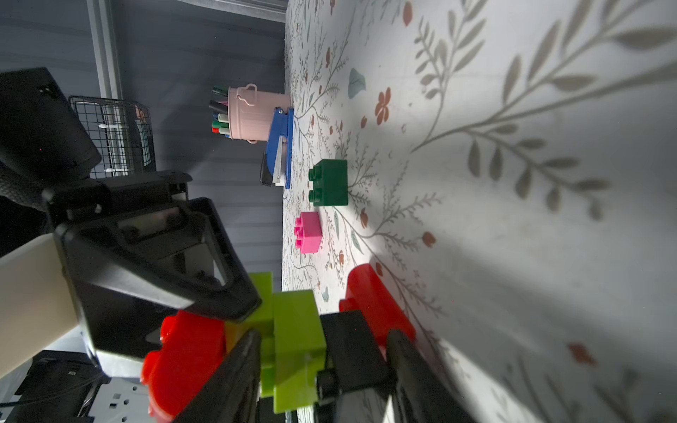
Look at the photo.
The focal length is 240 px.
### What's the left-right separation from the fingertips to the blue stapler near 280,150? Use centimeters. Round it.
9 cm left

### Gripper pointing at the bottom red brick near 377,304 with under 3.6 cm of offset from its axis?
yes

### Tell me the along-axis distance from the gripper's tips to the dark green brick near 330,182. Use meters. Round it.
0.09 m

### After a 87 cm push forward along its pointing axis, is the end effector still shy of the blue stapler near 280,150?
no

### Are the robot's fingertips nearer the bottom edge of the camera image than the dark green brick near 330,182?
yes

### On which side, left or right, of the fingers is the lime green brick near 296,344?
left

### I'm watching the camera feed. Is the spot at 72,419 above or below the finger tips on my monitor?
below

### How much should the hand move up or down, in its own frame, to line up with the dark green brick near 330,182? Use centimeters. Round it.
3 cm up

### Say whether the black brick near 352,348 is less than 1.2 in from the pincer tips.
yes

